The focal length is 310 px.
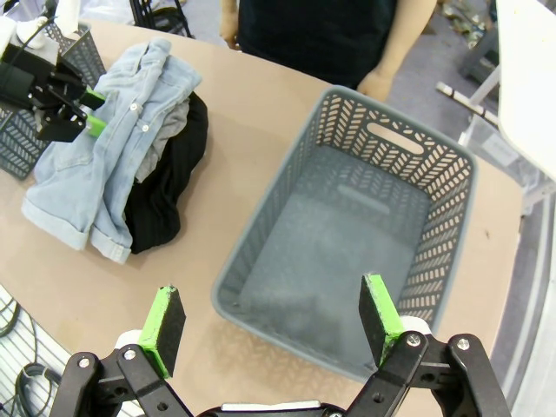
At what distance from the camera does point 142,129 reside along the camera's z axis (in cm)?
33.2

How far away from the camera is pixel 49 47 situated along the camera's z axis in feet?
0.75

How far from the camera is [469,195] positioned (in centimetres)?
32.8

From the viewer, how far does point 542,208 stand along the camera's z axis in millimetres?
1425

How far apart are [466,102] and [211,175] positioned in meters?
1.80

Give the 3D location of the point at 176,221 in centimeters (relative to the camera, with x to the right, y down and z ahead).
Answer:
(-13.2, 0.4, 39.8)

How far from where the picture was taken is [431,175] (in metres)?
0.42

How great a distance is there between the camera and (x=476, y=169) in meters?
0.34

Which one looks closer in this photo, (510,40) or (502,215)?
(502,215)

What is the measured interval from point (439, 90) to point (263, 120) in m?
1.66

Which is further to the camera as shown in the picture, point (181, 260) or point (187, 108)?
point (181, 260)

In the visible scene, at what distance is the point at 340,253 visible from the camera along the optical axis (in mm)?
426

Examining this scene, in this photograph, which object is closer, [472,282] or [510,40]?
[472,282]

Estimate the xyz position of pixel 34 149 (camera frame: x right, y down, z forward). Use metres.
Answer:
(-0.445, -0.125, 0.444)

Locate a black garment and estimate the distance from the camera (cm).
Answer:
(166,182), 39.2 cm

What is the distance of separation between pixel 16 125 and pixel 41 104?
236mm

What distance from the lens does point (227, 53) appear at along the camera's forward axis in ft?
1.80

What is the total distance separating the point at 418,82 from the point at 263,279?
177.5 cm
